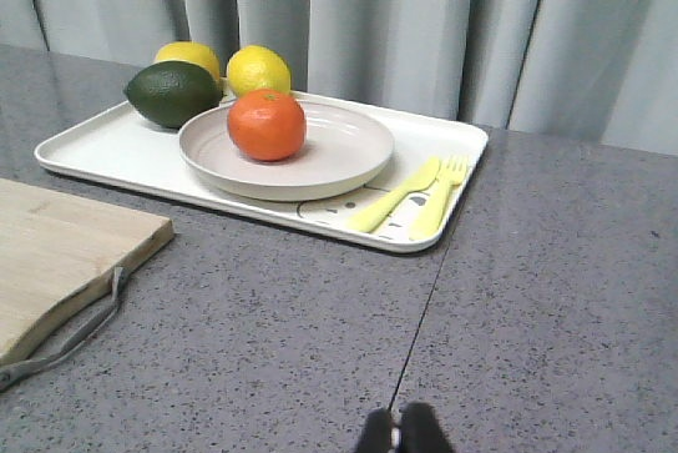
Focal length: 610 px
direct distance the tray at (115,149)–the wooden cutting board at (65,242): 7 inches
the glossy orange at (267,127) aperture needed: 3 inches
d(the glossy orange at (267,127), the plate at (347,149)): 4 inches
